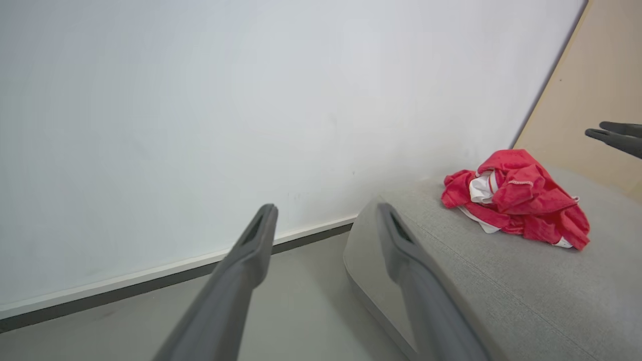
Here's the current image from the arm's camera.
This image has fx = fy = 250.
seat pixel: [526, 291]
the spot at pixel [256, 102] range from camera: 518 mm
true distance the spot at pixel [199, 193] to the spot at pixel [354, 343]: 512 mm
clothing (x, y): [516, 200]
